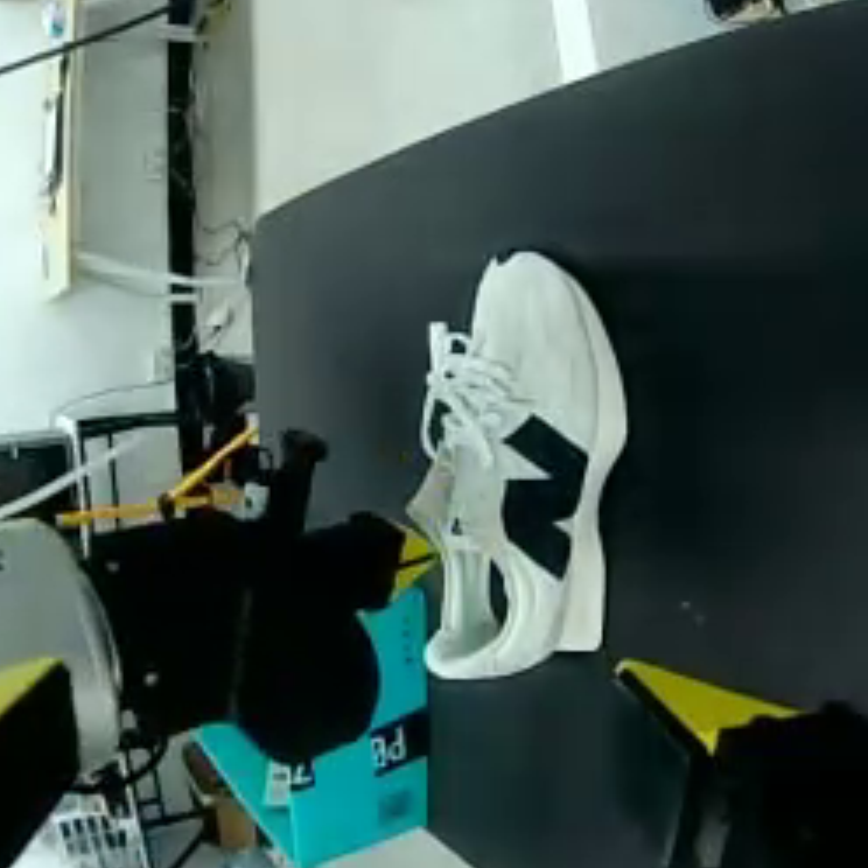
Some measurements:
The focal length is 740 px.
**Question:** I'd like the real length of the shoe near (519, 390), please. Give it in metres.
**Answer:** 0.276 m

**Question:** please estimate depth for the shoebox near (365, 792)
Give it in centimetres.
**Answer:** 66.5 cm

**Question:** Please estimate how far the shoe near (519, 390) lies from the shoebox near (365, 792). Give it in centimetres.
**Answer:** 45.1 cm

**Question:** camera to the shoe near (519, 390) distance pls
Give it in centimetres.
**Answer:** 45.5 cm

